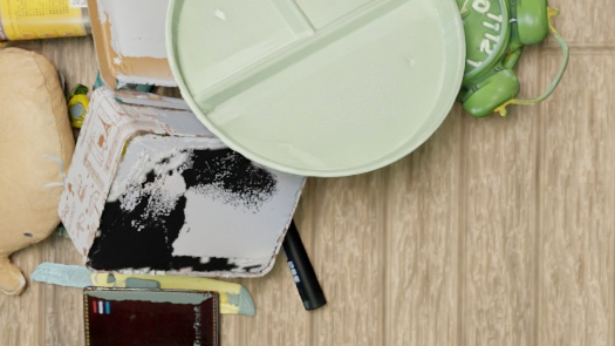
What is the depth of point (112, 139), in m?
0.95
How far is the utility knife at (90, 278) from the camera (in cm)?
96.7
